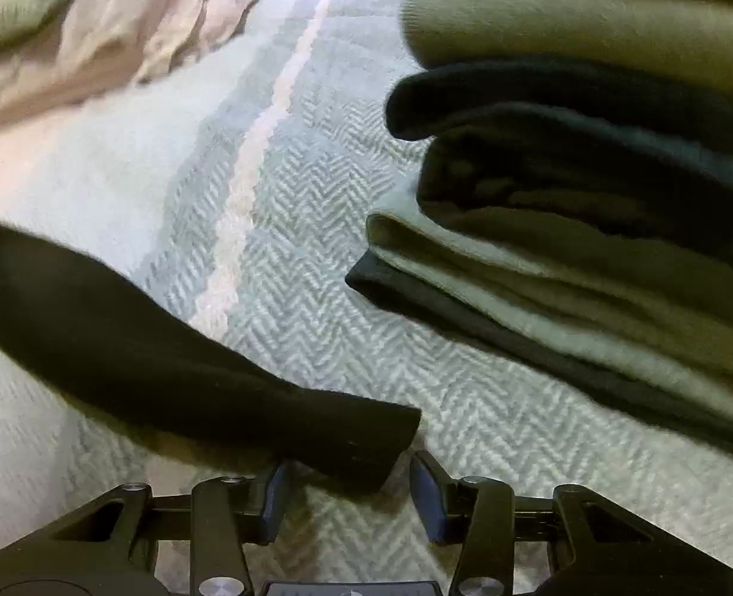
| the spot at pixel (428, 173) depth from viewpoint (millimeters) | 187 |
| depth of the spot at pixel (45, 116) (millimeters) | 510 |
| distance from camera to the spot at pixel (630, 316) (millimeters) | 171 |
| the spot at pixel (415, 573) observed depth (millimeters) | 137 |
| the spot at pixel (437, 93) distance from viewpoint (millimeters) | 164 |
| line length the spot at pixel (627, 29) to the spot at pixel (231, 102) (millimeters) | 398 |
| viewer distance to the spot at pixel (627, 29) (millimeters) | 112 |
| the spot at pixel (231, 102) depth (millimeters) | 419 |
